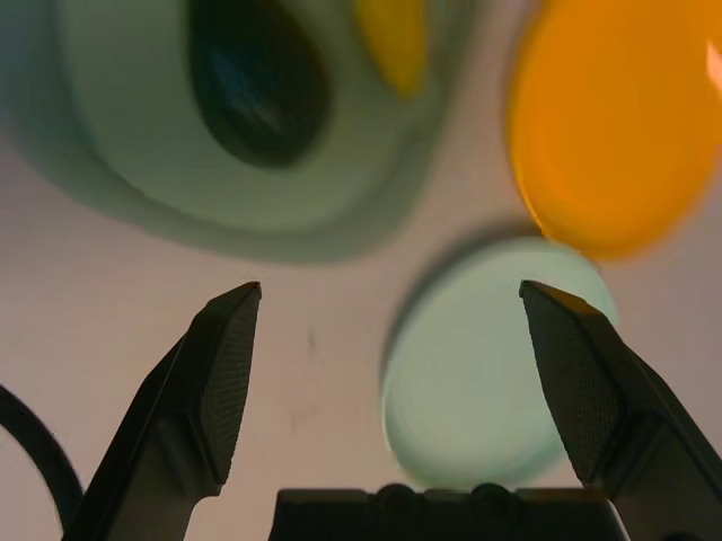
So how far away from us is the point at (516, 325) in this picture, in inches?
11.9
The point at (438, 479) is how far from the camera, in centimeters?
31.6
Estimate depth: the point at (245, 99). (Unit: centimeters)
21.3
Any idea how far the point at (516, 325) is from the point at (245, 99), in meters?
0.221
